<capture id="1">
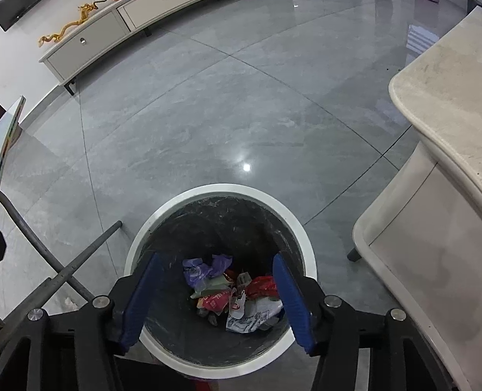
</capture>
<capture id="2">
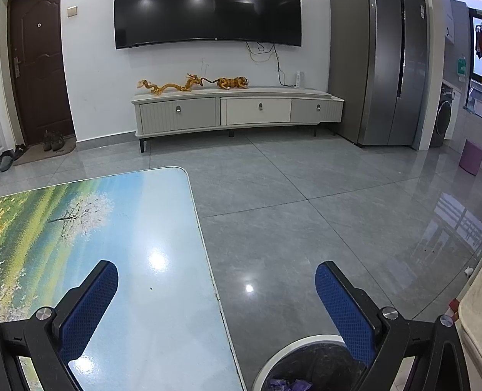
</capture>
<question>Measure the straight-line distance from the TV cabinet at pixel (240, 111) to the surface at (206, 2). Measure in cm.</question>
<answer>95.7 cm.</answer>
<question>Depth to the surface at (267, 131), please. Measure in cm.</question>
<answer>212.8 cm.</answer>
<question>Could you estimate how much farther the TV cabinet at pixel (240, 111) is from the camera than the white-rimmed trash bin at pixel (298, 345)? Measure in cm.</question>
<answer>141.4 cm.</answer>
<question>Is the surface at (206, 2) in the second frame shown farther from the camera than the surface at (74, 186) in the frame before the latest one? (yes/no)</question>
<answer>Yes.</answer>
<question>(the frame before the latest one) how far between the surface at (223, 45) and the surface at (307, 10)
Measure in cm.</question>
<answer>66.5 cm.</answer>
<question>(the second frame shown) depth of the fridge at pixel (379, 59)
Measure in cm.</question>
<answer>149.1 cm.</answer>
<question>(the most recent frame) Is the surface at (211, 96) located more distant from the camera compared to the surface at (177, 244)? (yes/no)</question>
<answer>Yes.</answer>
